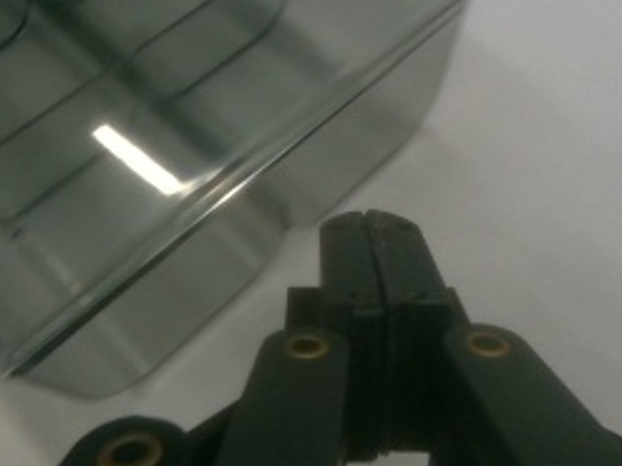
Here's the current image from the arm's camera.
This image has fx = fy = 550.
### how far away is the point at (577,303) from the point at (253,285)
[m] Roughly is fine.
Around 0.08 m, point to point.

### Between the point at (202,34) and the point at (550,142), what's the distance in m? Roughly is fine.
Around 0.11 m, point to point.

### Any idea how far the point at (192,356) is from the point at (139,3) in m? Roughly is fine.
I'd say 0.12 m.

